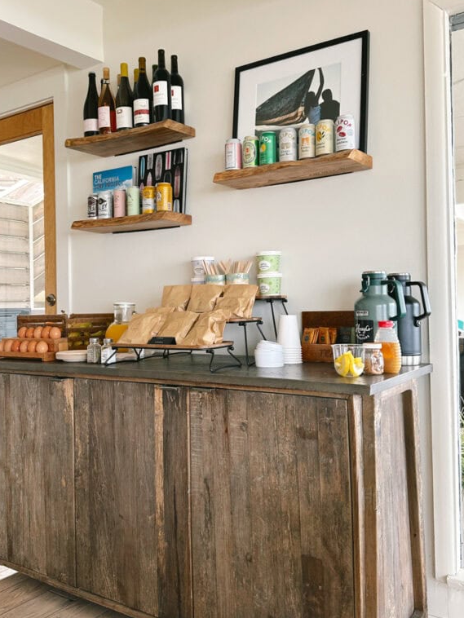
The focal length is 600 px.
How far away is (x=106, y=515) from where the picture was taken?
211 cm

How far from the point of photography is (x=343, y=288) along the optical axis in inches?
87.6

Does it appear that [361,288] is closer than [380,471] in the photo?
No

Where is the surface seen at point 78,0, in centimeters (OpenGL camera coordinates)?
(-73, 148, -282)

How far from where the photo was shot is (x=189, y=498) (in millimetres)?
1899

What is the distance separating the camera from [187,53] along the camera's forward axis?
2627 millimetres

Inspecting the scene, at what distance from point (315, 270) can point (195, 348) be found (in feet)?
1.93

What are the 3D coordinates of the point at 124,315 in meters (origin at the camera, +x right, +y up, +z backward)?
(-0.46, -0.03, -2.58)

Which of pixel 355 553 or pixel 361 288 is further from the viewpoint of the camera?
pixel 361 288

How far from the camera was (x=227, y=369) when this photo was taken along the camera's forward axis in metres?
1.96

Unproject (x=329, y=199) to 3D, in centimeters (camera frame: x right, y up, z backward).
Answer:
(36, 41, -224)

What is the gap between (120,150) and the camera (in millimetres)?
2813

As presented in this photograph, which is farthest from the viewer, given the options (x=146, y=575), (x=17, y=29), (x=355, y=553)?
(x=17, y=29)

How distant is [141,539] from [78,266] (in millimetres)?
1488

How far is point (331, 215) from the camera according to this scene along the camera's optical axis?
2.24 m

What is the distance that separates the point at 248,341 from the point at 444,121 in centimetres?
109

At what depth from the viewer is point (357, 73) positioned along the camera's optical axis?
2160 millimetres

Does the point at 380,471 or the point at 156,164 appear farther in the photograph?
the point at 156,164

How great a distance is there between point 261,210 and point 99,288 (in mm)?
977

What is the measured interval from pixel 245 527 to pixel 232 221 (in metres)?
1.23

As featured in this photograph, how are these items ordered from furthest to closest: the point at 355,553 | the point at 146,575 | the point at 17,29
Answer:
the point at 17,29, the point at 146,575, the point at 355,553

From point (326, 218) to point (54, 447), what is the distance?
52.5 inches

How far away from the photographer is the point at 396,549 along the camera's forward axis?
181cm
